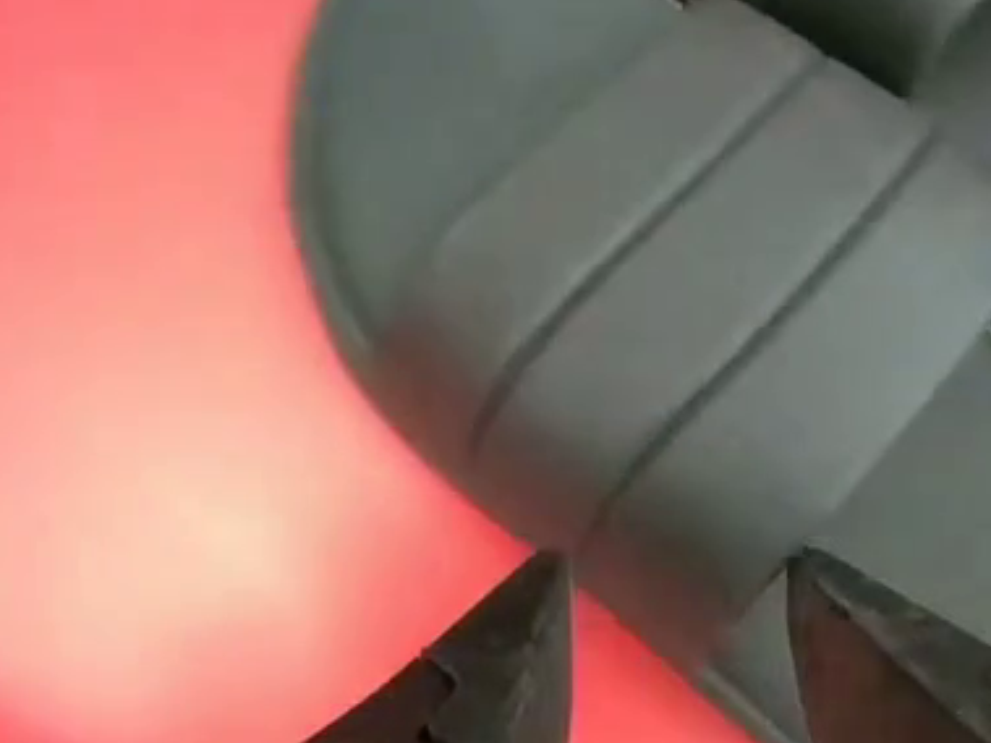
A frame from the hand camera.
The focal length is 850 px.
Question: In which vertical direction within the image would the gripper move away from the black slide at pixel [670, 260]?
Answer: Down.

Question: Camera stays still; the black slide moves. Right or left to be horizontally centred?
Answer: Left.

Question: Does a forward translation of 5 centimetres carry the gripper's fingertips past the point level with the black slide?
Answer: Yes.

